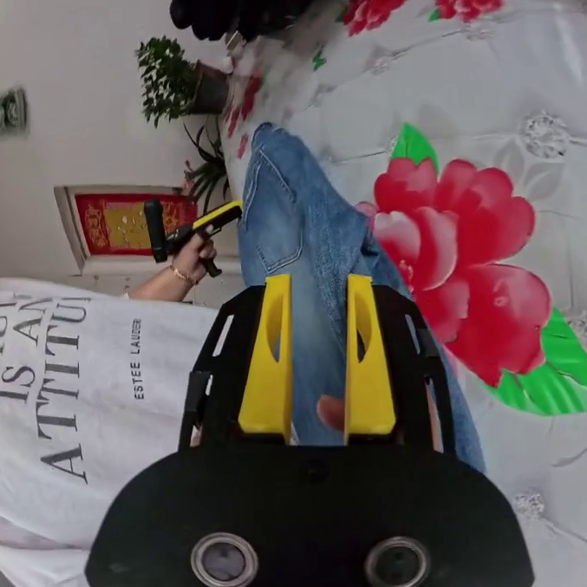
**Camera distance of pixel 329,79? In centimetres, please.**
About 27.3 centimetres from the camera.

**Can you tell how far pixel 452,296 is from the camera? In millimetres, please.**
Close to 156 millimetres.

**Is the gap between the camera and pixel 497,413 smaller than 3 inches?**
no

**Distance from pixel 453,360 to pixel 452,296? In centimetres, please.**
Just about 4.8 centimetres.

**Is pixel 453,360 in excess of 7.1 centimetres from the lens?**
yes

